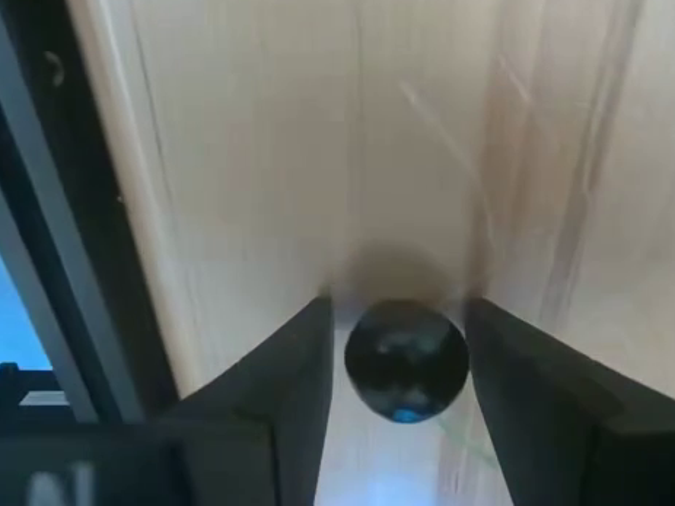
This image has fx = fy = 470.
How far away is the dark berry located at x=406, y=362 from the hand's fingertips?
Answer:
roughly 2.0 cm
